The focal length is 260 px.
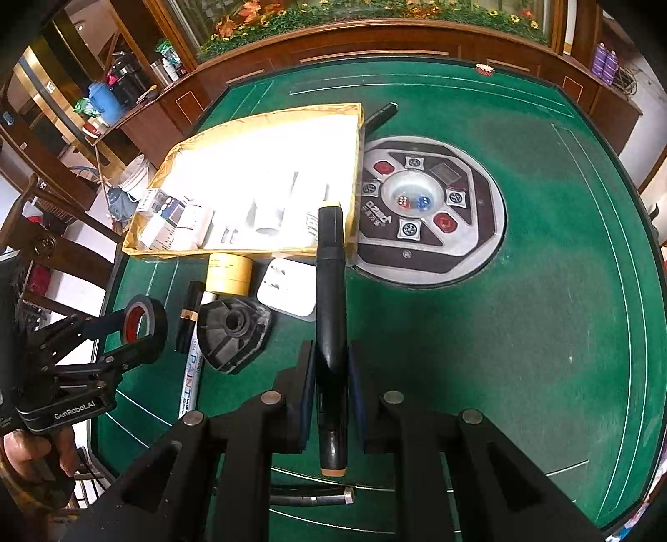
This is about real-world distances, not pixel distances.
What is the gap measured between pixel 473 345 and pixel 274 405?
16.1 cm

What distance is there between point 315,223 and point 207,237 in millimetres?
137

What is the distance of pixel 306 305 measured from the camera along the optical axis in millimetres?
185

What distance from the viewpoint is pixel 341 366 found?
0.370ft

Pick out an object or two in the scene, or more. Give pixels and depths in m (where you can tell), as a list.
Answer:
- gold band (188, 313)
- long black marker (330, 317): 0.118 m
- round dice panel (425, 204): 0.224 m

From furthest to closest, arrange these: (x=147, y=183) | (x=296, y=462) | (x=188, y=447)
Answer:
(x=147, y=183), (x=296, y=462), (x=188, y=447)

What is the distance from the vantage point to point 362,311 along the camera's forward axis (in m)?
0.200

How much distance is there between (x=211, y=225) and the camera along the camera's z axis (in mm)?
262

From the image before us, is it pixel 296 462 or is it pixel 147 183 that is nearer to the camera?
pixel 296 462

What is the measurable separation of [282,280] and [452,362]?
0.146 meters

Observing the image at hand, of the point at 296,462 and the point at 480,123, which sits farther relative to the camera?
the point at 480,123

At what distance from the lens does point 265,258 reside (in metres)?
0.211

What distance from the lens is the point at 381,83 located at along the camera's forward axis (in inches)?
13.09

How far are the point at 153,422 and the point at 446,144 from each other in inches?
18.10

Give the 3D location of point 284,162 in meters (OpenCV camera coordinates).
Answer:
(-0.054, -0.135, 0.268)

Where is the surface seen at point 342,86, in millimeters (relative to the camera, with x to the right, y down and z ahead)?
(18, -333, 348)

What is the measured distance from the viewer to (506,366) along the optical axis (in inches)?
6.21

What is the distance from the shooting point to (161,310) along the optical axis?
0.581ft
